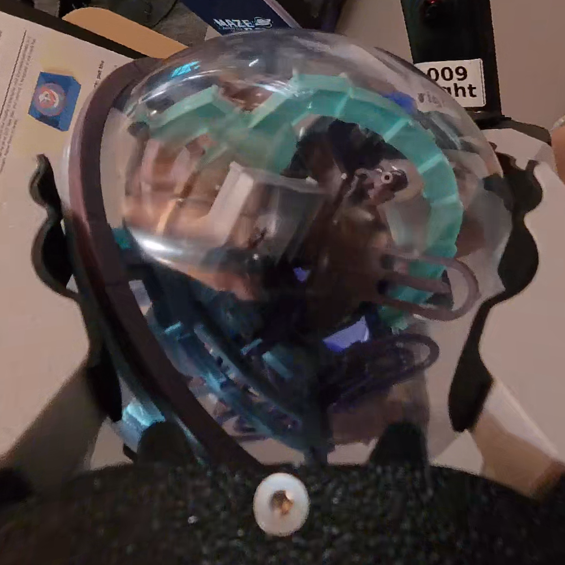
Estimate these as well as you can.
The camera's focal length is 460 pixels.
What distance is the surface at (x=421, y=234) from the camera at (millimeters)?
123 mm.
What's the depth to the surface at (x=397, y=383) (millimeters)?
124 mm.
Who's closer to the camera, the surface at (x=362, y=194) or the surface at (x=525, y=65)?
The surface at (x=362, y=194).
Is the gap between the camera and the surface at (x=4, y=375) smaller than 100 mm? Return a boolean.
True
How far into the scene is the surface at (x=91, y=173), counting from the camera (millimeters)?
110 mm.
Calculate the distance from the surface at (x=91, y=173) to the surface at (x=362, y=194). Give it in millimeters.
70 mm.
